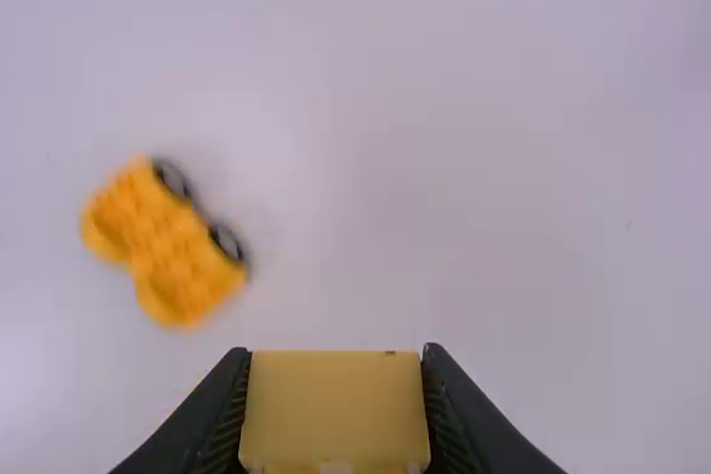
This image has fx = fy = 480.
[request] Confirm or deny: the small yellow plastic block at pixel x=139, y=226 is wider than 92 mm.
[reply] No
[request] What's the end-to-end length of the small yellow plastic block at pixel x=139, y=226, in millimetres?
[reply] 94
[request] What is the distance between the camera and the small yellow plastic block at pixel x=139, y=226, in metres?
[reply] 0.27
